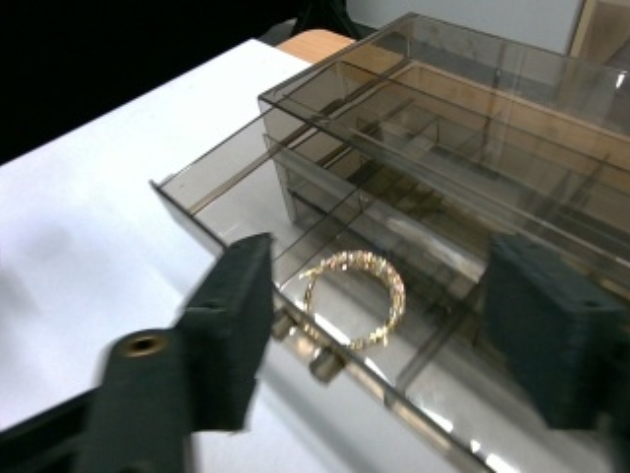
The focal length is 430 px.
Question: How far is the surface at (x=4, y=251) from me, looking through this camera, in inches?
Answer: 13.3 inches

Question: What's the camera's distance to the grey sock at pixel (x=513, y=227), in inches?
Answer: I don't see the grey sock anywhere in the frame.

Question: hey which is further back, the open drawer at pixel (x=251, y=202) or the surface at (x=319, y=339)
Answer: The open drawer at pixel (x=251, y=202)

